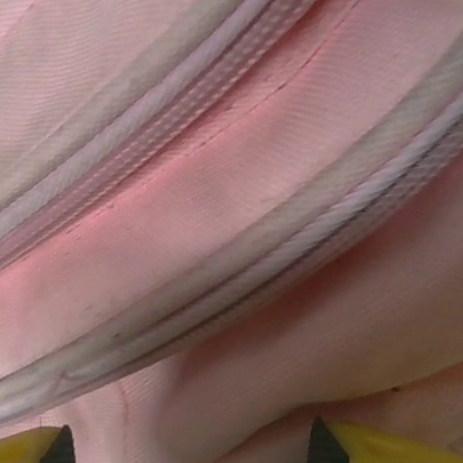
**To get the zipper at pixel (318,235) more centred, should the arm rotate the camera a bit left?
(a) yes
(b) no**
b

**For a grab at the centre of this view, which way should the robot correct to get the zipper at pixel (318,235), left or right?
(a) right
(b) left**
a

